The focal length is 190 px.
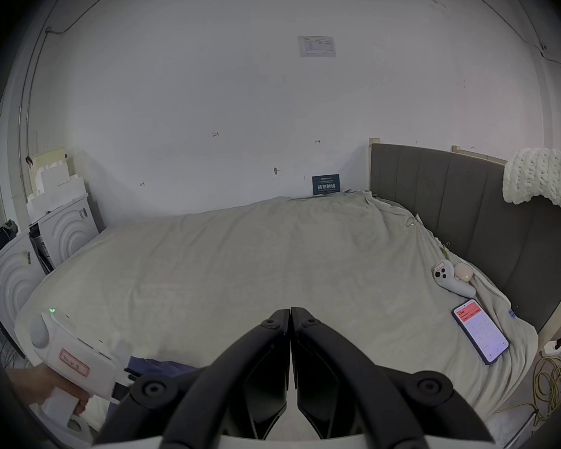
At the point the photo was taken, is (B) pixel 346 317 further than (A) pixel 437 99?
No

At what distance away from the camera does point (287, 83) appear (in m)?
0.952

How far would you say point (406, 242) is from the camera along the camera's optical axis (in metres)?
0.534

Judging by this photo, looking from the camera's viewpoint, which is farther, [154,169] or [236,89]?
[154,169]

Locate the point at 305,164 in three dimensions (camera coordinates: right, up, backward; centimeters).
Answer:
(15.5, 37.7, -115.9)

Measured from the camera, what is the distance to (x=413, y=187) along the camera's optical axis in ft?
2.099

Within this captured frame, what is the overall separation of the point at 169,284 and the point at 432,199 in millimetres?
926

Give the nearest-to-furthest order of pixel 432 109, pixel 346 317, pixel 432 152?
pixel 346 317 → pixel 432 152 → pixel 432 109

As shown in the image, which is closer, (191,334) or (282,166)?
(191,334)

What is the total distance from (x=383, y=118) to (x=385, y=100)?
0.133m

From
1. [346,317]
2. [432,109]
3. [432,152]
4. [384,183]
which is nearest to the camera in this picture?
[346,317]

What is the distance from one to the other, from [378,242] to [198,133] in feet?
3.807

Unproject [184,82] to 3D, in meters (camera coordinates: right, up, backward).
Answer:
(-0.624, 0.898, -0.912)

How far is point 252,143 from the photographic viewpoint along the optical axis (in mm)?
1102

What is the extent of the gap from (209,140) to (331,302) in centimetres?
112.6

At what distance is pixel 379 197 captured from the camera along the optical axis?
36.55 inches

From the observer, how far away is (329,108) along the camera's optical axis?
101.4 centimetres

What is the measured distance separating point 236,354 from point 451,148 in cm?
184.7

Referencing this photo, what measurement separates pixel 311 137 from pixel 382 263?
88.9cm

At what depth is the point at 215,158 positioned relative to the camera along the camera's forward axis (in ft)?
3.717

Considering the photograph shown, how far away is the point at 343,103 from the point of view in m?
0.996

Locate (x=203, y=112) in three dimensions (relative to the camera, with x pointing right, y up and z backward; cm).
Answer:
(-48.9, 68.9, -100.9)

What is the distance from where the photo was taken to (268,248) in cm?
65.8
